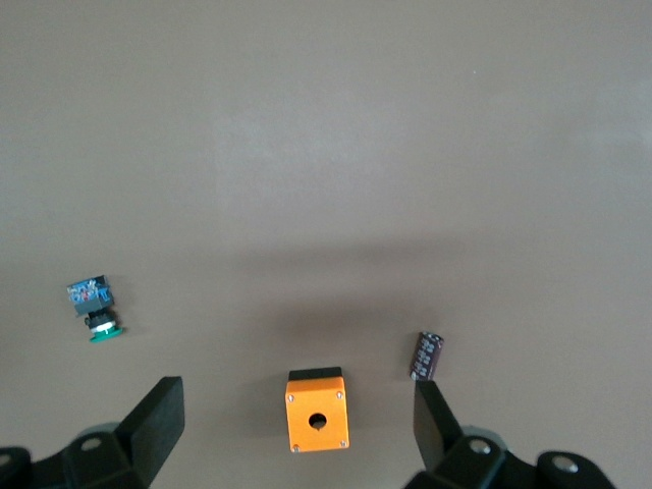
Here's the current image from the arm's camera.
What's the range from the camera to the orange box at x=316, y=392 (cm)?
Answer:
approx. 47.2 cm
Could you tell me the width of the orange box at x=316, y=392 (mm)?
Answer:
approx. 72 mm
